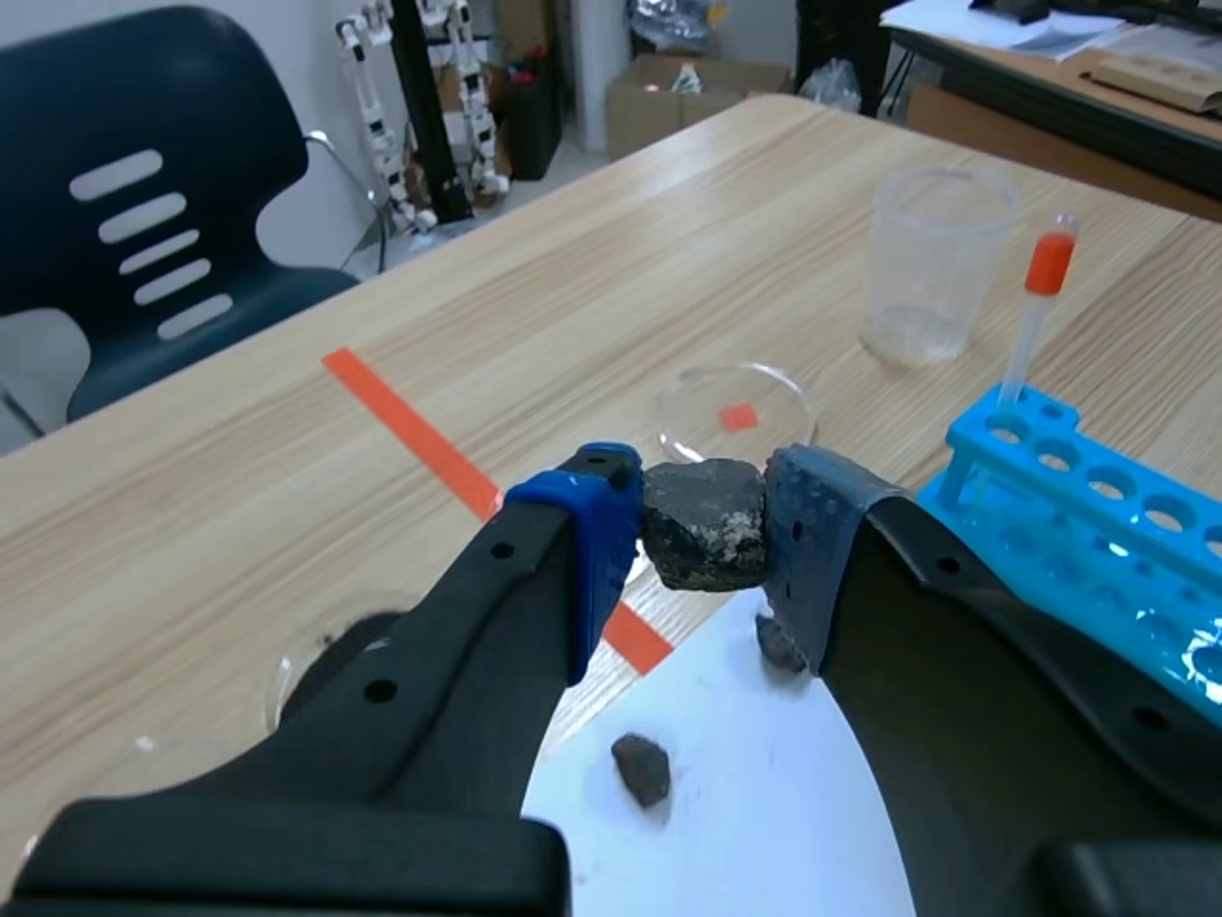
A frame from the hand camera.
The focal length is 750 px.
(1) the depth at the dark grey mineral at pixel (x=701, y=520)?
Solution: 13.6 centimeters.
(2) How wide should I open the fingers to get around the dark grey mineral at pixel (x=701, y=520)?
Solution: 2.2 centimeters.
